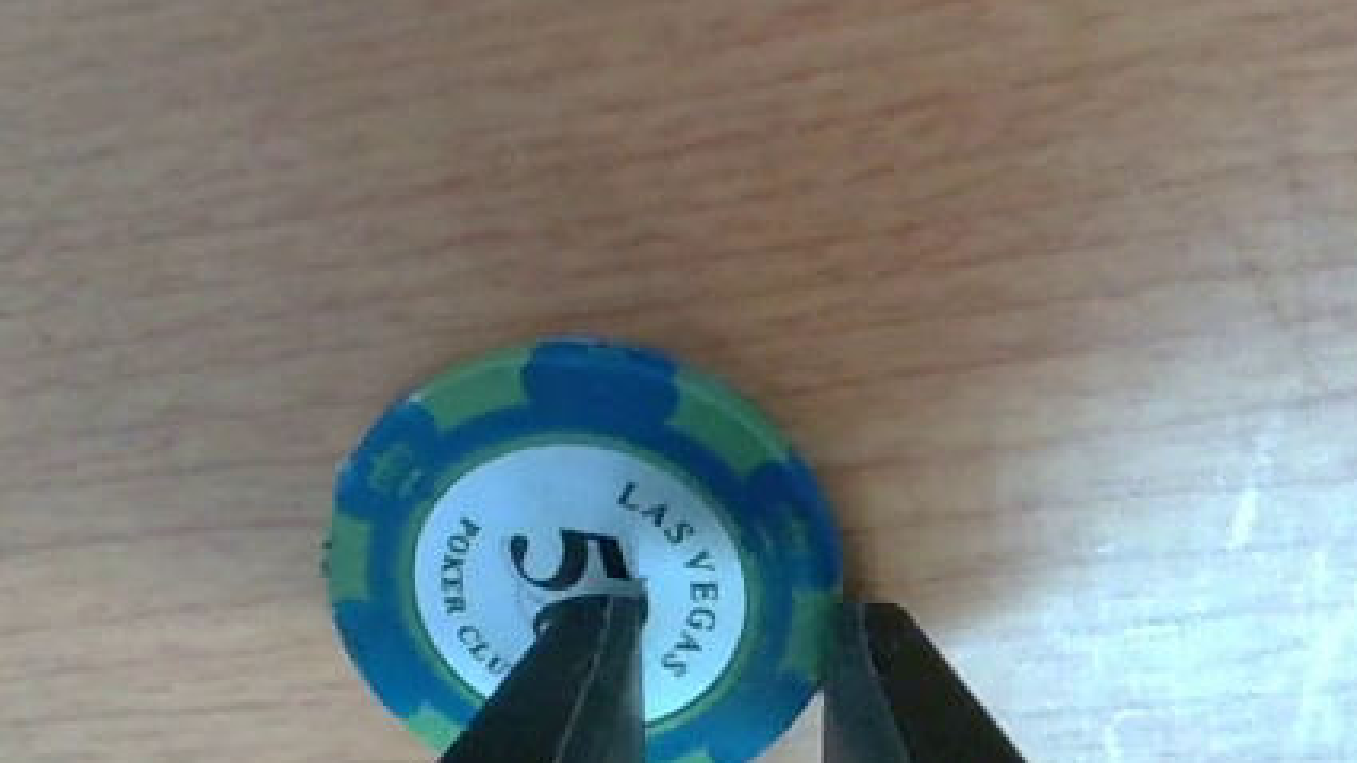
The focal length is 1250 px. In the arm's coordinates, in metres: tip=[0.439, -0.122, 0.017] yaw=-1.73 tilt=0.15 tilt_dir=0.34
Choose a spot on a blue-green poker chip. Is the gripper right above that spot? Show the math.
Blue-green poker chip: pixel (560, 467)
Going straight down, the gripper lands at: (738, 670)
Error right in the picture ≈ -0.013 m
Error up in the picture ≈ 0.017 m
Picture right, in the arm's axes = (cos(yaw), sin(yaw)) = (cos(-1.73), sin(-1.73)) = (-0.159, -0.987)
Picture up, in the arm's axes = (-sin(yaw), cos(yaw)) = (0.987, -0.159)
Move = error right × picture right + error up × picture up = -0.013 × (-0.159, -0.987) + 0.017 × (0.987, -0.159) = (0.019, 0.010) m
New position = tip + move = (0.439, -0.122) + (0.019, 0.010) = (0.458, -0.112) m
Length of the move = √(0.019² + 0.010²) = 0.021 m
Lined up (within 0.02 m)? 0.021 ≥ 0.02, so no
